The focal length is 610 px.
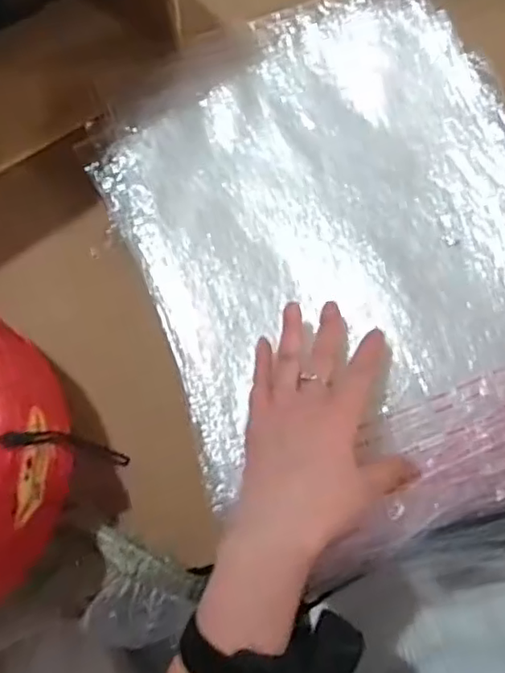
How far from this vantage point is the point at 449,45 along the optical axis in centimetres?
52.9

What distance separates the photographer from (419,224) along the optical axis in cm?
49.7

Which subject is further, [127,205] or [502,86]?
[502,86]

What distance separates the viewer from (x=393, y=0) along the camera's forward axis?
0.537 metres

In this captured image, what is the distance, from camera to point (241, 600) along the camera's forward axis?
1.191ft

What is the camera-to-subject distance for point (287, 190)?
0.519 metres

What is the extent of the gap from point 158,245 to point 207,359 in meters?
0.105

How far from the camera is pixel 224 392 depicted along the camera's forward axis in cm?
46.9

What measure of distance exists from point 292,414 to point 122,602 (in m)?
0.178

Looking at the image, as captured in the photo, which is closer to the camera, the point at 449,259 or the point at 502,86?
the point at 449,259

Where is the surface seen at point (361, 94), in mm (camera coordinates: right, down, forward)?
(100, -222, 533)

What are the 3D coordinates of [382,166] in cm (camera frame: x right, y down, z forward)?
(11.5, -15.1, 51.6)

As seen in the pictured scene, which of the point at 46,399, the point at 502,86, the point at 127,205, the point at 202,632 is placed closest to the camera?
the point at 202,632

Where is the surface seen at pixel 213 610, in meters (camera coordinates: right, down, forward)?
(-0.020, 0.154, 0.367)

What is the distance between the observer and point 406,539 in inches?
17.83

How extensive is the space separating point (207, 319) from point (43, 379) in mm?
129

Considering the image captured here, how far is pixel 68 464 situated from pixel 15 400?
0.088 meters

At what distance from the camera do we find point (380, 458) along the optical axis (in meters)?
0.448

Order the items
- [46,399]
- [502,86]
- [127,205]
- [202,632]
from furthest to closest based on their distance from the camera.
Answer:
1. [502,86]
2. [127,205]
3. [46,399]
4. [202,632]

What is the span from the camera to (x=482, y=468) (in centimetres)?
44.3

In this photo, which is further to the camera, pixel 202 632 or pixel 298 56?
pixel 298 56

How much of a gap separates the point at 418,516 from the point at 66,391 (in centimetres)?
28.6

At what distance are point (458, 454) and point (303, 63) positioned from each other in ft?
1.208
